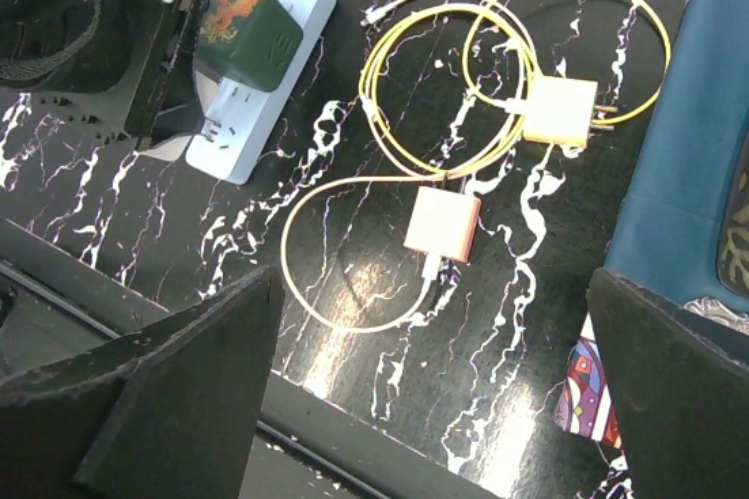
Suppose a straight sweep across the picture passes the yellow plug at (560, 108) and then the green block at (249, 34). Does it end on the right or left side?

left

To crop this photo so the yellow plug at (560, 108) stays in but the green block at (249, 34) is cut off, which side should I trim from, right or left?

left

